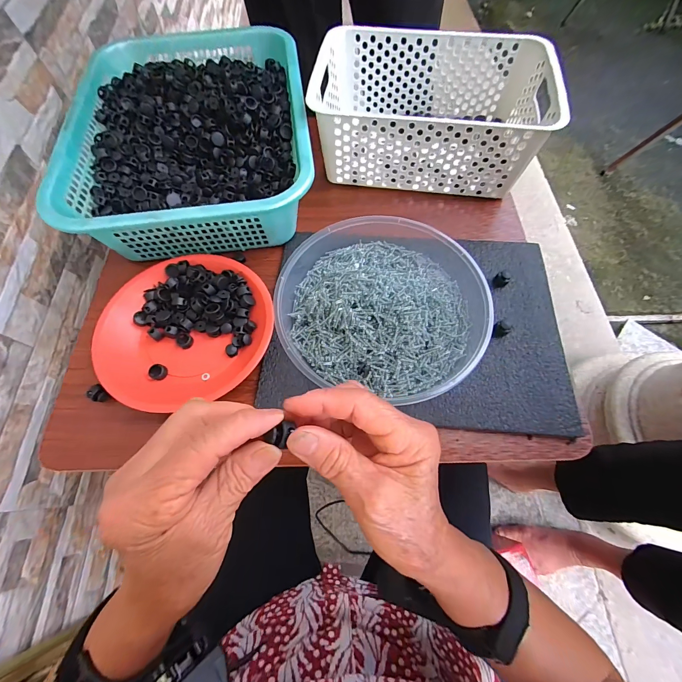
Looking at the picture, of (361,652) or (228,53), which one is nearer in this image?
(361,652)

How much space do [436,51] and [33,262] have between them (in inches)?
25.33

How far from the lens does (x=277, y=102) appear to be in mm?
419

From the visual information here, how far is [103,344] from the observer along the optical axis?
0.35 meters

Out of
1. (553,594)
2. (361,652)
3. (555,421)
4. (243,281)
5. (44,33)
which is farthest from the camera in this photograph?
(553,594)

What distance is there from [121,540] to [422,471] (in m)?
0.14

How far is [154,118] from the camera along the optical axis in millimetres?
437

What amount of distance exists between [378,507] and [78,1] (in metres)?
0.89

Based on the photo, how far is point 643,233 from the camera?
44.71 inches

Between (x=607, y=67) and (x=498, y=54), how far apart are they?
1899 mm

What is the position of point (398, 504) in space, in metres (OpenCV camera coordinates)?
(0.031, 0.086, 0.165)

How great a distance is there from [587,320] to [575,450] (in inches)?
31.23

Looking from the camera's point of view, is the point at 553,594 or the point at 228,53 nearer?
the point at 228,53

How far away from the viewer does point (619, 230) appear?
45.21 inches

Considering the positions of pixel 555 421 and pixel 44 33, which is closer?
pixel 555 421

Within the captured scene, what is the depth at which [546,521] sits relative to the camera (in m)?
0.75

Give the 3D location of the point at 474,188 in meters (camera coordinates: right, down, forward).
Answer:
(0.190, -0.216, 0.444)

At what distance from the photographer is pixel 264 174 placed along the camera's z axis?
0.41 m

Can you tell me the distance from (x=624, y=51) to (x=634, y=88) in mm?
270

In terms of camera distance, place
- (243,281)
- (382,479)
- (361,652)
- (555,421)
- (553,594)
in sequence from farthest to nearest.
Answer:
(553,594), (243,281), (555,421), (361,652), (382,479)

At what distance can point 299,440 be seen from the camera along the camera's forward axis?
7.00 inches

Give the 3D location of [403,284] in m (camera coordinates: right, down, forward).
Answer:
(0.070, -0.064, 0.352)

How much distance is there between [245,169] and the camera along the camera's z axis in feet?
1.36
